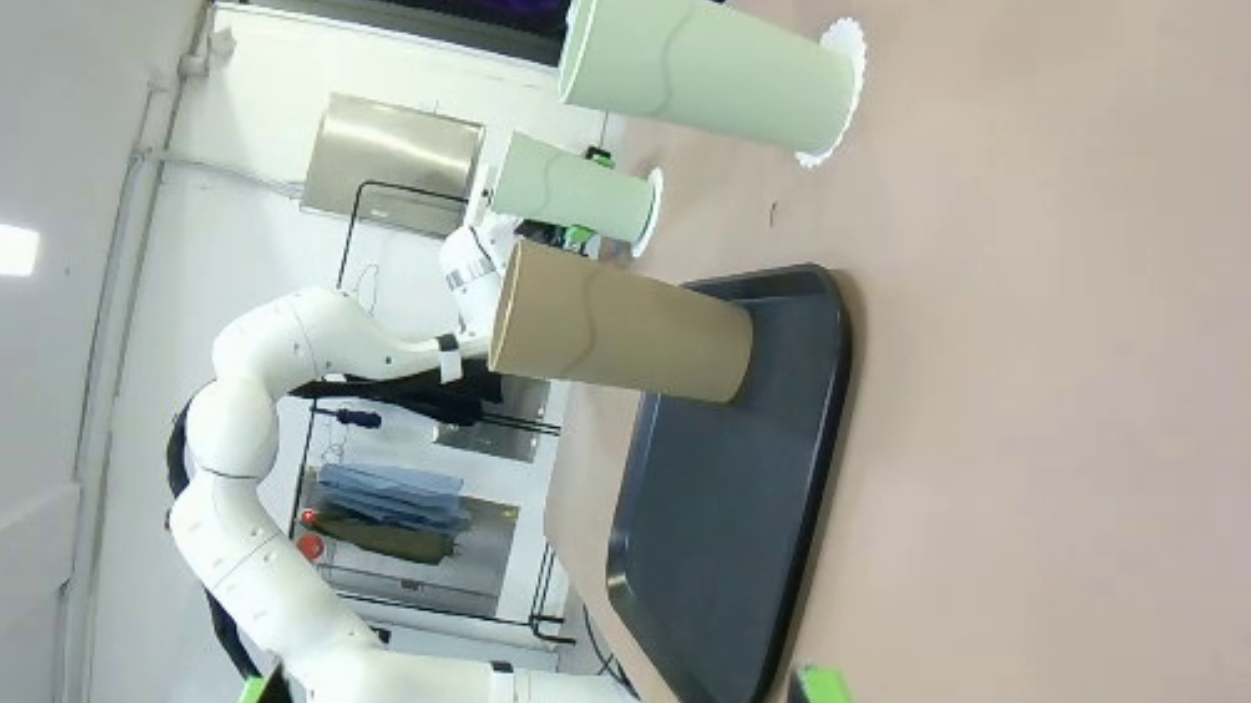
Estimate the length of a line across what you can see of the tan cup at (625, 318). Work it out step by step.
Physical size ≈ 6.8 cm
Edges: (615, 383), (633, 275)
Size in the image = √((633 − 615)² + (383 − 275)²) = 109 px
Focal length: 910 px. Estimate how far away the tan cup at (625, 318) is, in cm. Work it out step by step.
Distance = focal length × physical size / size in the image = 910 × 6.8 / 109 = 56.8 cm
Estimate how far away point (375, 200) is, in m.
4.226
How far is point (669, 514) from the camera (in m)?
0.651
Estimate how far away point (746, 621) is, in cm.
48.1
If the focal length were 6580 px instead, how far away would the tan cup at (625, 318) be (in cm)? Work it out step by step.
Distance = focal length × physical size / size in the image = 6580 × 6.8 / 109 = 410.5 cm
